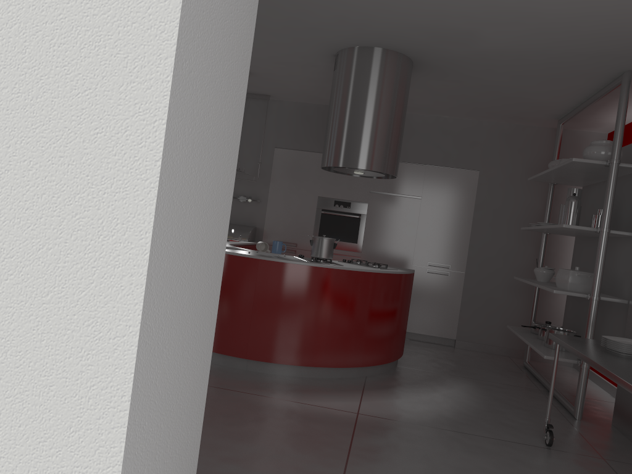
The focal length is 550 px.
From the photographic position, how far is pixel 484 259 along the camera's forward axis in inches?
244

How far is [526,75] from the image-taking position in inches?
175

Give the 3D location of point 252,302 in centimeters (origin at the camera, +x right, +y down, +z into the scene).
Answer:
(-48, 49, 414)

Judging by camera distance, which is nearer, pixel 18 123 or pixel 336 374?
pixel 18 123

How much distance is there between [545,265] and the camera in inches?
240

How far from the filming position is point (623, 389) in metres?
3.93

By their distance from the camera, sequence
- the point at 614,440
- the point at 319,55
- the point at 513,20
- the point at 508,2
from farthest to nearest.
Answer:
the point at 319,55
the point at 614,440
the point at 513,20
the point at 508,2

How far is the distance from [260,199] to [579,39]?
12.9ft

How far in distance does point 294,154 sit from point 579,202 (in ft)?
10.8

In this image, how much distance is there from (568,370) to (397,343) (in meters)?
2.33

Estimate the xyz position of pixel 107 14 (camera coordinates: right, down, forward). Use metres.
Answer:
(-0.26, -0.27, 0.68)

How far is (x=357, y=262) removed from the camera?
4.84 meters

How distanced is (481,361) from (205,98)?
5468 mm

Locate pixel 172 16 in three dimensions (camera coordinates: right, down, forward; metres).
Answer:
(-0.17, -0.27, 0.66)

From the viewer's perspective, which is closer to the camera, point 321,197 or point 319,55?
point 319,55

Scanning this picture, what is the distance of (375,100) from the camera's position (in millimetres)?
4251

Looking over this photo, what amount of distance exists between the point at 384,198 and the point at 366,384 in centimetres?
268

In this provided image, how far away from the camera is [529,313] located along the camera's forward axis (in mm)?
6133

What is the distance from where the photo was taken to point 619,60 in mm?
3844

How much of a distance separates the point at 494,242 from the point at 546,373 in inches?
59.2

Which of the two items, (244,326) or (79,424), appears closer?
(79,424)

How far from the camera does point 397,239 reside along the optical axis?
635 cm

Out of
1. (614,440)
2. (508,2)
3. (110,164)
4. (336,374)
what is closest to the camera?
(110,164)
